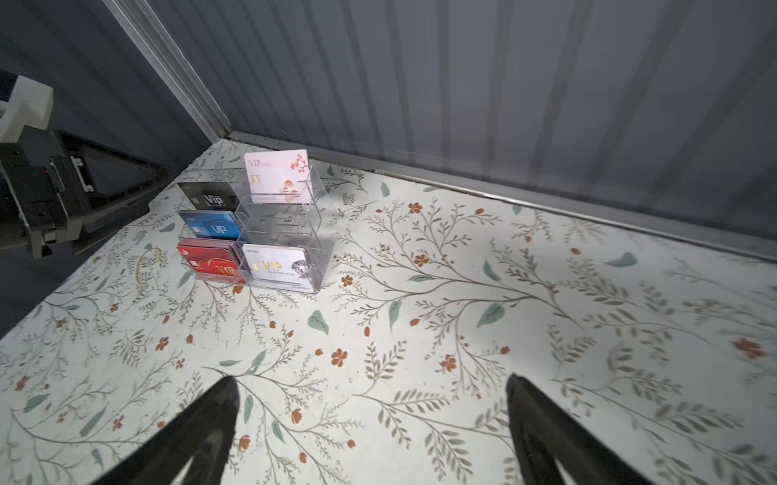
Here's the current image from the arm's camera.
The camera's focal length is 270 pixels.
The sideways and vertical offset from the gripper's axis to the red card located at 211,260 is 20 centimetres left and 9 centimetres down.
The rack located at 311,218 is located 33 centimetres from the end effector's fingertips.
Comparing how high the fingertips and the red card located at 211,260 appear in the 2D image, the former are lower.
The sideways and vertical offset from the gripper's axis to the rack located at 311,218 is 9 centimetres left and 7 centimetres down.
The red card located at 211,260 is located 32 centimetres from the end effector's fingertips.
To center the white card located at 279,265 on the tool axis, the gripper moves 11 centimetres left and 8 centimetres down.
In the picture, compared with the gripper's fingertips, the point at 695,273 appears higher.
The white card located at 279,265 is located 25 centimetres from the end effector's fingertips.
